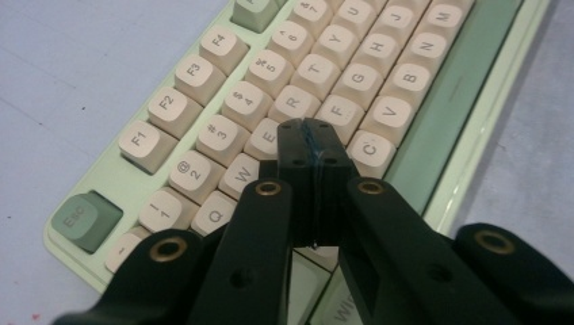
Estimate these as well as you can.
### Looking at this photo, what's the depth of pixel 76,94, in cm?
18.8

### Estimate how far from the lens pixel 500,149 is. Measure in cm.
13.6

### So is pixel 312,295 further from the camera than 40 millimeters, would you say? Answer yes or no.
yes

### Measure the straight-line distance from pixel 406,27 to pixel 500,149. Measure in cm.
7.2

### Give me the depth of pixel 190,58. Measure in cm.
13.2

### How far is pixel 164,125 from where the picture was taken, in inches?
5.0

